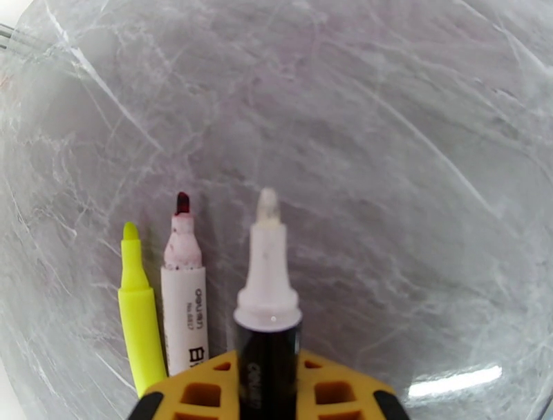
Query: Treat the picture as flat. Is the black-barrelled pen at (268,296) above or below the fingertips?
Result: The black-barrelled pen at (268,296) appears above the fingertips in the picture.
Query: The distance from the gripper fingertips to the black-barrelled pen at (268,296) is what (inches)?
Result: About 1.9in straight-line.
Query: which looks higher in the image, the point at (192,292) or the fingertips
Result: In the image, the point at (192,292) appears higher than the fingertips.
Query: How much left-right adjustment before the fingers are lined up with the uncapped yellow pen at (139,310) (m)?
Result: 0.052m left.
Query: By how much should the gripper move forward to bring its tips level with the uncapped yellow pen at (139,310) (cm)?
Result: 1.2cm along the approach axis.
